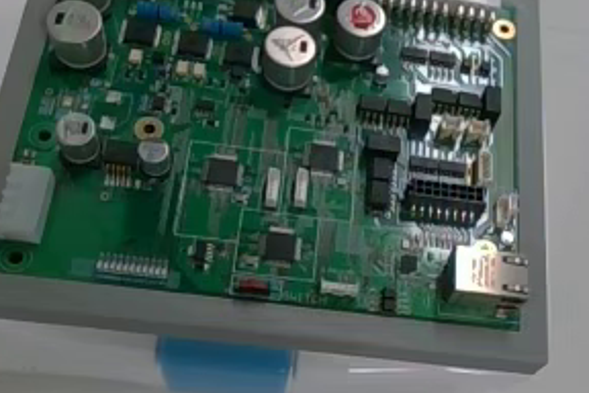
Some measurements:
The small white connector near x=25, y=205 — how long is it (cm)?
Looks like 2.4 centimetres.

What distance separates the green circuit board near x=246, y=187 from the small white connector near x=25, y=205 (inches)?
My estimate is 2.7 inches.

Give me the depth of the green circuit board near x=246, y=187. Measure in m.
Roughly 0.270 metres from the viewpoint.

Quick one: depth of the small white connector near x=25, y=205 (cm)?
Around 24.5 centimetres.

